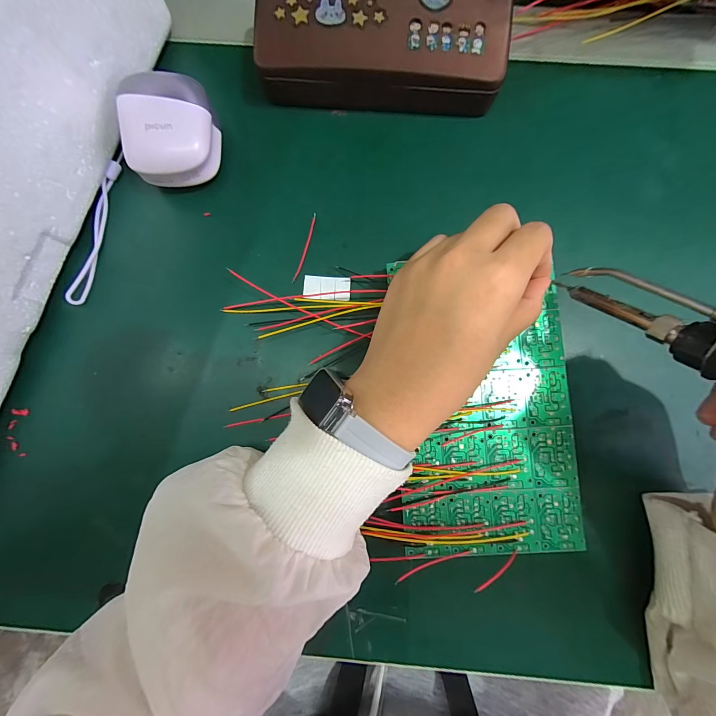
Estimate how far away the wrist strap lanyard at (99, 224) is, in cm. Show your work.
Edges: (118, 160), (71, 305)
Physical span: about 10.1 cm
Apparent span = sqrt((118 - 71)^2 + (305 - 160)^2) = 152 px
Focal length: about 320 px
Distance from the camera = focal length * physical span / apparent span = 320 * 10.1 / 152 = 21.3 cm
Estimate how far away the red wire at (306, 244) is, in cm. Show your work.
Edges: (316, 214), (294, 282)
Physical span: about 4.7 cm
Apparent span = sqrt((316 - 294)^2 + (282 - 214)^2) = 71 px
Distance from the camera = focal length * physical span / apparent span = 320 * 4.7 / 71 = 21.2 cm
